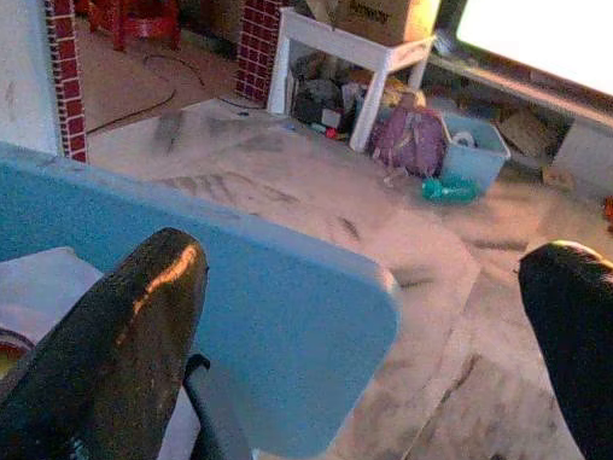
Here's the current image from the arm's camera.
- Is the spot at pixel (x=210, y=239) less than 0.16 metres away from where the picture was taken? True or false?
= False.
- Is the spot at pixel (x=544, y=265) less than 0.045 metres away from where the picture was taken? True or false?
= False.
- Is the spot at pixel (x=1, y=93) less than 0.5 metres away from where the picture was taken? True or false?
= False.
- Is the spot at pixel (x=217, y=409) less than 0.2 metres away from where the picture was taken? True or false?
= False.
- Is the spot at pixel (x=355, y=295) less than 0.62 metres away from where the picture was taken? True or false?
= True.
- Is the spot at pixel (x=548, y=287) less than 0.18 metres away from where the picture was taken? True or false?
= True.
